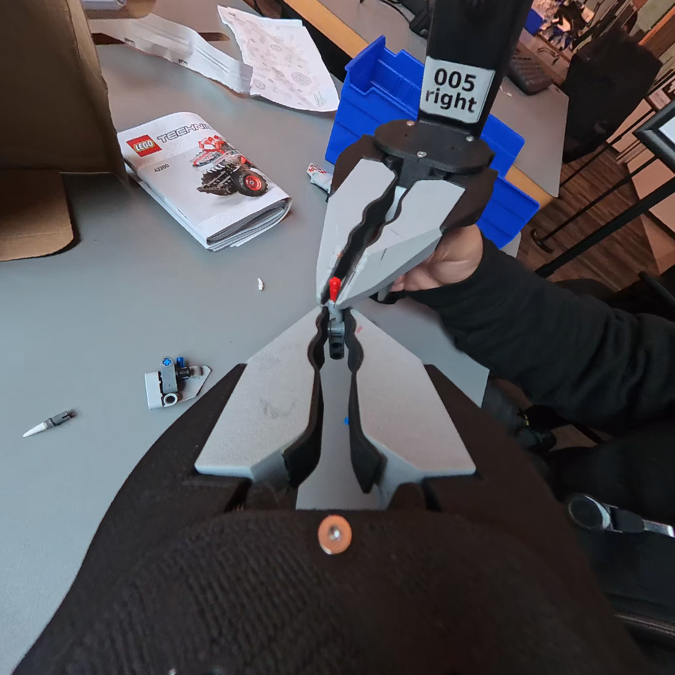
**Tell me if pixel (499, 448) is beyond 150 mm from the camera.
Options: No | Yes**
No

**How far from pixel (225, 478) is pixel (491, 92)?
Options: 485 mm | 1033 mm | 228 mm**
228 mm

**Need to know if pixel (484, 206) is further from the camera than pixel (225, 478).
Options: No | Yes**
Yes

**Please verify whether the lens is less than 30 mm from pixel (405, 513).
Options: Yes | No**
No

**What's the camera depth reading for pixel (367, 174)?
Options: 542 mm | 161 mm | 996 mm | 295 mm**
161 mm

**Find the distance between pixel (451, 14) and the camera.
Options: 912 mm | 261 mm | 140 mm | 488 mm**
140 mm

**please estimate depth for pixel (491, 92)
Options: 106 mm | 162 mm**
162 mm

